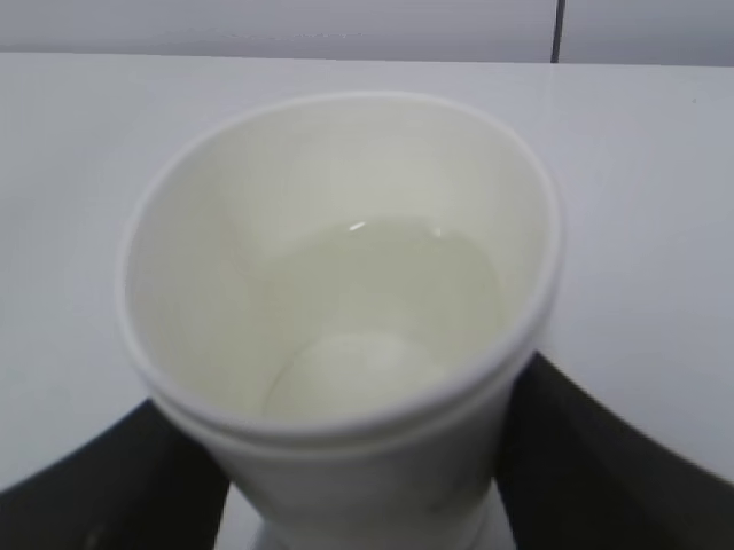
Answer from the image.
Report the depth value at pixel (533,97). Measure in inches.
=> Close to 11.1 in.
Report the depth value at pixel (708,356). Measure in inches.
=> Close to 6.4 in.
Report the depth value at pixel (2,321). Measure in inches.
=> Close to 8.1 in.
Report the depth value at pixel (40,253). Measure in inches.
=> Close to 9.2 in.
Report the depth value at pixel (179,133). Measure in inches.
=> Close to 11.6 in.
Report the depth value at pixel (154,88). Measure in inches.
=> Close to 13.2 in.
